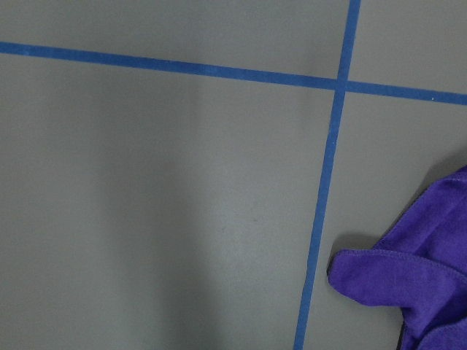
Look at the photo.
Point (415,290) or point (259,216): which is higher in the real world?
point (415,290)
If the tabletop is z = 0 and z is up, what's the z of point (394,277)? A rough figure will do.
2 cm
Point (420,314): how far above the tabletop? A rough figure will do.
2 cm
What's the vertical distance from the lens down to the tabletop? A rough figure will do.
32 cm
